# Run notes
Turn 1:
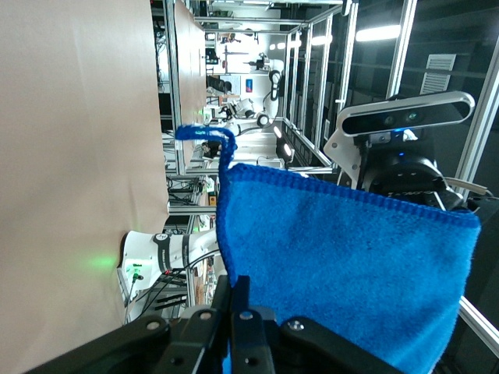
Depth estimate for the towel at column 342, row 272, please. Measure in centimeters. 16.7
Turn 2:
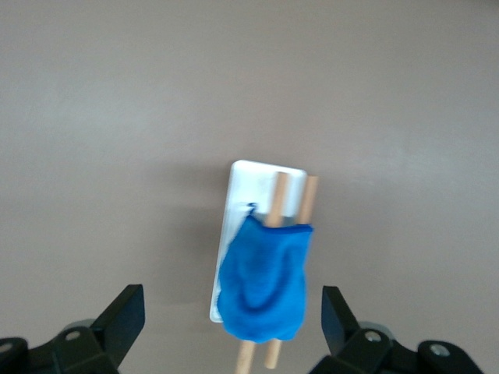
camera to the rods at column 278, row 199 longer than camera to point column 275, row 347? No.
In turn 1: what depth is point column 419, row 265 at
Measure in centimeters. 16.9
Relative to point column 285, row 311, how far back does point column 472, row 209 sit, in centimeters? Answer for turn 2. 19.4
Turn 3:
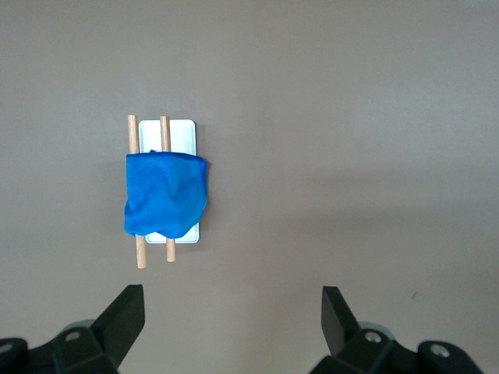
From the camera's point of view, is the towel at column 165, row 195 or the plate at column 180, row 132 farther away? plate
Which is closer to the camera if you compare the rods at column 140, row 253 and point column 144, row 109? rods at column 140, row 253
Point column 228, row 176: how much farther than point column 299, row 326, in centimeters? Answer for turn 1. 5.2
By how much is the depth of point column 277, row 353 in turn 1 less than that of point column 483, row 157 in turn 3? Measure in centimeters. 48.6
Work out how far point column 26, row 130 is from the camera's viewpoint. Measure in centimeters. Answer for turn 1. 51.7
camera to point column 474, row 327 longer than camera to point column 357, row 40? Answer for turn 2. Yes.
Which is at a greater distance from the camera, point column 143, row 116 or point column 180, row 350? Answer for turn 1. point column 143, row 116
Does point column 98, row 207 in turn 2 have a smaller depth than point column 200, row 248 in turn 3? Yes.
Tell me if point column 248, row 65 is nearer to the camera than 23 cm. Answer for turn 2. No.
